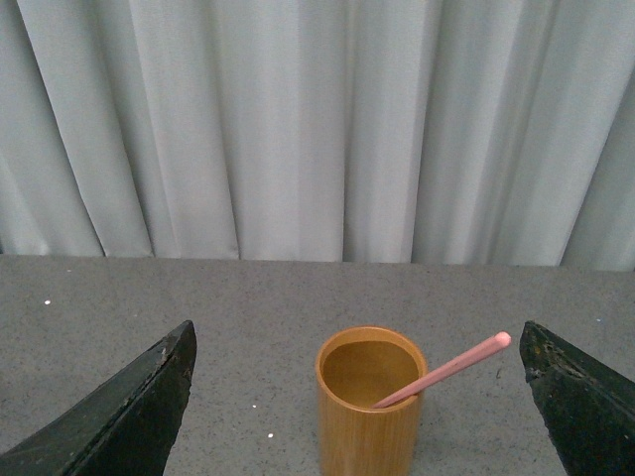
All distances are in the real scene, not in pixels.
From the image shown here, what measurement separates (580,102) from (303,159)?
1.240ft

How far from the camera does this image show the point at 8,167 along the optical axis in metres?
0.572

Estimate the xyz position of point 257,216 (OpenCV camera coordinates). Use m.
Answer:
(-0.095, -0.041, 0.624)

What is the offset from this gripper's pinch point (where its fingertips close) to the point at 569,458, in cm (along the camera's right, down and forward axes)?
(4.6, 2.4, -1.7)

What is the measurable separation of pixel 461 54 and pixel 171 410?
1.842 feet

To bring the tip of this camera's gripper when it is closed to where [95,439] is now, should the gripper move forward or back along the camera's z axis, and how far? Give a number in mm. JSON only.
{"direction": "back", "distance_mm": 38}

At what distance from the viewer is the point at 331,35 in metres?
0.474

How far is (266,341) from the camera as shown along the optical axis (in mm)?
486

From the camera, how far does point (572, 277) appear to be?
0.602 m

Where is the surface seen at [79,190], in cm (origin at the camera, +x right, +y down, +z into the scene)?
(-35.0, -7.7, 57.6)

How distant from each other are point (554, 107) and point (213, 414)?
0.588m

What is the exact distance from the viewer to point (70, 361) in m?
0.461

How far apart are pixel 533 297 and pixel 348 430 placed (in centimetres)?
40.9

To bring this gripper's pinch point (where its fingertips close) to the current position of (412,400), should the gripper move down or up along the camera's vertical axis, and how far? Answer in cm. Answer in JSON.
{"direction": "down", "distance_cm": 8.3}

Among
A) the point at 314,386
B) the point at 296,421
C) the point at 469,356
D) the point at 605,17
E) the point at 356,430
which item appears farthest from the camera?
the point at 605,17

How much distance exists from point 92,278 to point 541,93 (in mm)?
711

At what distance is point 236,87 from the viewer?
1.754ft

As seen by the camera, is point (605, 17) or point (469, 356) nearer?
point (469, 356)

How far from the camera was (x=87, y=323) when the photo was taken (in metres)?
0.513

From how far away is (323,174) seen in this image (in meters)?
0.563

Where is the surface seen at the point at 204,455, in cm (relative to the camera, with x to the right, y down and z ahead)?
(-10.5, 19.7, 36.3)

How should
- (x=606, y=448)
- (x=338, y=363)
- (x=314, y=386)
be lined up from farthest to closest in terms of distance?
1. (x=314, y=386)
2. (x=338, y=363)
3. (x=606, y=448)

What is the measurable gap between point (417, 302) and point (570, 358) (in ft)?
1.569

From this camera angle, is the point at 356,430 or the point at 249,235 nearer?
the point at 356,430

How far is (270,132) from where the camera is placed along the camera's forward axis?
0.549 meters

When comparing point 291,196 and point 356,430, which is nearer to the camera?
point 356,430

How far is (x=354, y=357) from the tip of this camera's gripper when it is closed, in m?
0.244
